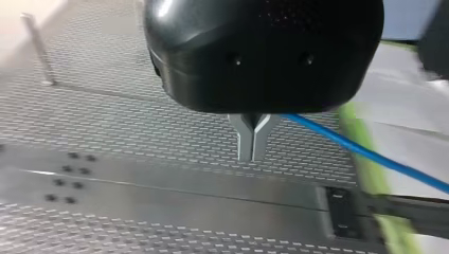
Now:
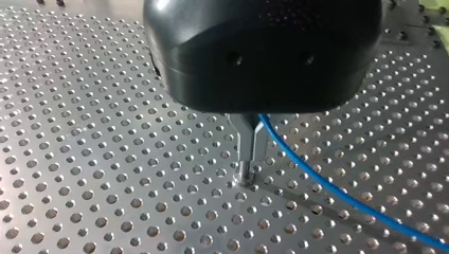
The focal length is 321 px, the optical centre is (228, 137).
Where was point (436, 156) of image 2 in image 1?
out of view
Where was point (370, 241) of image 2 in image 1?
out of view
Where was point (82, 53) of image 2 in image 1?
out of view
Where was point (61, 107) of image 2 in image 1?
out of view
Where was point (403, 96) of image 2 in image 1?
out of view
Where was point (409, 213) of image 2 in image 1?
out of view
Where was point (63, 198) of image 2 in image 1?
out of view
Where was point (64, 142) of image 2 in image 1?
out of view
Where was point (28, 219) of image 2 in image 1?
out of view
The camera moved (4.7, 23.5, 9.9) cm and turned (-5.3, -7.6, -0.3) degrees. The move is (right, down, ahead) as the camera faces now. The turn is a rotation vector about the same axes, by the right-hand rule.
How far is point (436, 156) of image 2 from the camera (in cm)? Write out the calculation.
In image 1: out of view, so can't triangulate
Estimated depth ≈ 29.1 cm
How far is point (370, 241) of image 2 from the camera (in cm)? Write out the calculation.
In image 1: out of view, so can't triangulate
Estimated depth ≈ 24.0 cm
